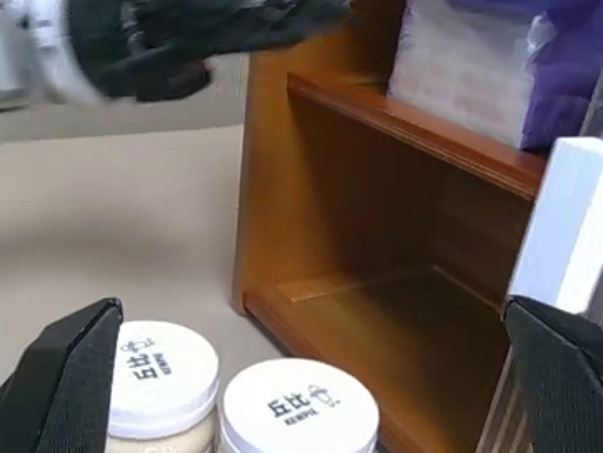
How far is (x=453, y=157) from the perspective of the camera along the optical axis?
0.925 ft

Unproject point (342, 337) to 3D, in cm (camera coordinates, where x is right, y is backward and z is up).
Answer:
(2.4, -38.7, -6.5)

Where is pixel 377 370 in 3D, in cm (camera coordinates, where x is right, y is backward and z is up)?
(4.1, -35.8, -7.9)

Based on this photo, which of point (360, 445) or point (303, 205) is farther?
point (303, 205)

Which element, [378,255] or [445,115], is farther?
[378,255]

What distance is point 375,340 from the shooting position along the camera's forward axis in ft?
1.270

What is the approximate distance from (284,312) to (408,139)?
140mm

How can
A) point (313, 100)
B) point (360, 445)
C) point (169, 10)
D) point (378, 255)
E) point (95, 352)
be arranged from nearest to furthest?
point (95, 352) → point (360, 445) → point (169, 10) → point (313, 100) → point (378, 255)

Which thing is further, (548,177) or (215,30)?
(215,30)

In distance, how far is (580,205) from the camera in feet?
0.665

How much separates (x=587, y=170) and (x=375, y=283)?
26.5 centimetres

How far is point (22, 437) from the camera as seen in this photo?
2.73 inches

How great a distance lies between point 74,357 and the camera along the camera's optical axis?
0.084m

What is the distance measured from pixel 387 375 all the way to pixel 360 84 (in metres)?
0.156

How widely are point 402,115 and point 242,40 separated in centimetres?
8.1

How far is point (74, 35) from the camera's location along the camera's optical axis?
28.2 cm

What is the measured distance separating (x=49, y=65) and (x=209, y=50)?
74 mm

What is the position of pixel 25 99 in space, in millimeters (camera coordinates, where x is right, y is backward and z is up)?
(-134, -318, 62)

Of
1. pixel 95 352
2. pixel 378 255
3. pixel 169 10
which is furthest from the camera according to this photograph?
pixel 378 255

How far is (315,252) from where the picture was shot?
0.429m

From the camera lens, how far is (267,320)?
15.57 inches

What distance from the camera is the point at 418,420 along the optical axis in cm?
31.9

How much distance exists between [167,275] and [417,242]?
0.178 metres
